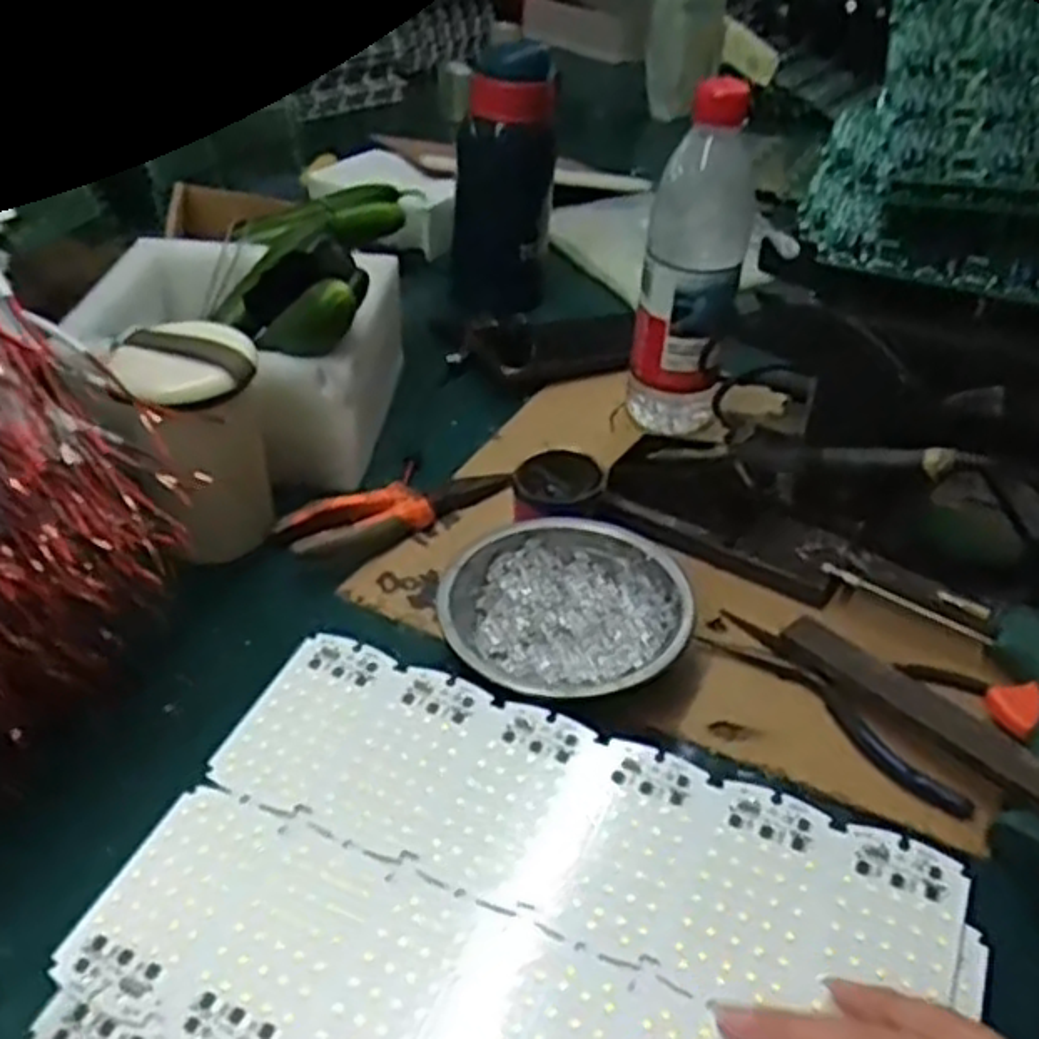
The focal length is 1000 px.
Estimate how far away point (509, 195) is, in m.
0.79
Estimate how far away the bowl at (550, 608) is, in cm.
52.2
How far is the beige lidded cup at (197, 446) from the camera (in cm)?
55.8
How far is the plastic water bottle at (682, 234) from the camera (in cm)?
63.7
